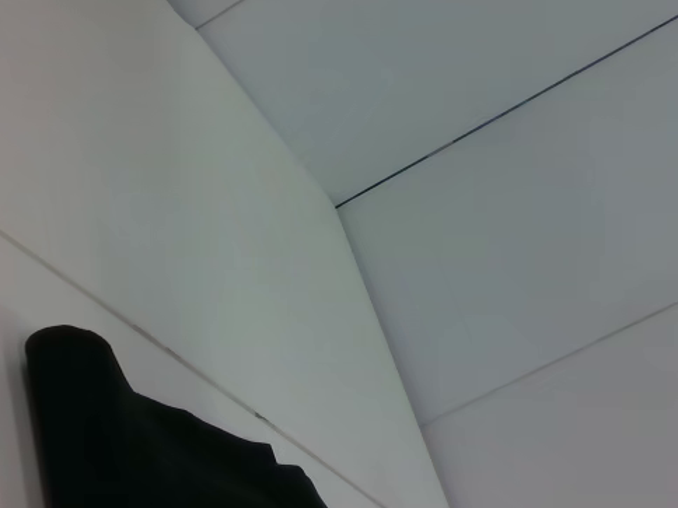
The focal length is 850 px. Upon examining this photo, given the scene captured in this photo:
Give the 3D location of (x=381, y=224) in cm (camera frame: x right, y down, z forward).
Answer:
(6.3, -4.4, 126.7)

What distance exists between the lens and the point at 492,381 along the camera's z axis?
1.06 meters

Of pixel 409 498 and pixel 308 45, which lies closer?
pixel 409 498

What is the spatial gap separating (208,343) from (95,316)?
0.441 ft

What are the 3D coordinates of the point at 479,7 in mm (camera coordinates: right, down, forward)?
(179, -316, 1101)

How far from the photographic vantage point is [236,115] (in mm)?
992

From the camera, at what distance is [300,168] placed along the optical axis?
120.0 cm

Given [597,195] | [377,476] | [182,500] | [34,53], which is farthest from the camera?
[597,195]

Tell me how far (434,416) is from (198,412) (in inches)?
24.15

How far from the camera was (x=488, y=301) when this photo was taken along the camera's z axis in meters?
1.12

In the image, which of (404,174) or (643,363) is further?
(404,174)

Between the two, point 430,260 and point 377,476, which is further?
point 430,260

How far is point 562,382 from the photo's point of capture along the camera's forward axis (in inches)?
40.34

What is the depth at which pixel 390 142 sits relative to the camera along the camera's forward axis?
1242 millimetres

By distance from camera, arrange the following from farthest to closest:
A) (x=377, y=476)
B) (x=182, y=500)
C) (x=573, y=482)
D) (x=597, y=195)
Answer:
(x=597, y=195)
(x=573, y=482)
(x=377, y=476)
(x=182, y=500)

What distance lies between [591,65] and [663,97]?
0.11 meters

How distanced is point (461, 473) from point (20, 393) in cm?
74.8

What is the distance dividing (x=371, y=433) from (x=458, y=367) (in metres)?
0.27

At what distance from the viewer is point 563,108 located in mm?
1212

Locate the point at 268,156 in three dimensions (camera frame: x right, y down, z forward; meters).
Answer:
(-0.087, -0.121, 1.048)

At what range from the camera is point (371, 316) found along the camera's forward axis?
3.761 ft

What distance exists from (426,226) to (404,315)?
143 mm

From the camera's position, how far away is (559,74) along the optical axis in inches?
47.85
